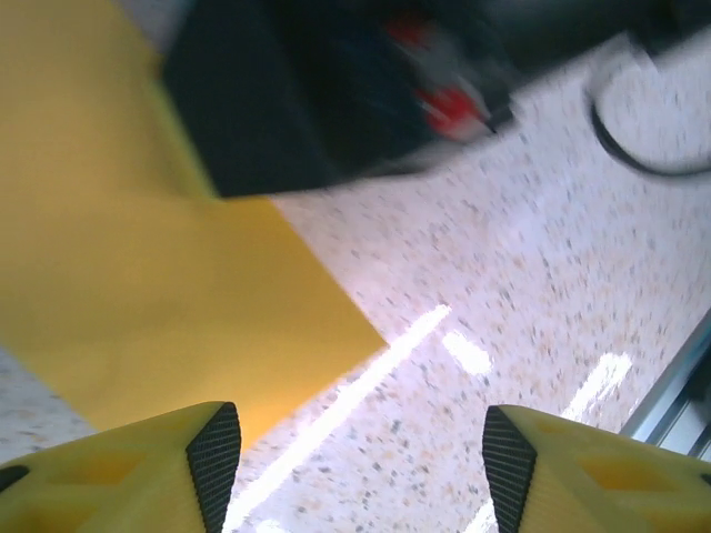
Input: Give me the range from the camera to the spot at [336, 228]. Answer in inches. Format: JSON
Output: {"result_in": 7.0}
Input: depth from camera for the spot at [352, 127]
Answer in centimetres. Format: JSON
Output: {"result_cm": 9.6}
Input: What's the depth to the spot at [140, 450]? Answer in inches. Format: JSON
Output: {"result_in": 2.8}
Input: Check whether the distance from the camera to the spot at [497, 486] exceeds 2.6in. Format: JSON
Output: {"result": true}
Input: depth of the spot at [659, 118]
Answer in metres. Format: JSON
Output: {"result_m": 0.245}
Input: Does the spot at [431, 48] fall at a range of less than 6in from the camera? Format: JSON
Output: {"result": true}
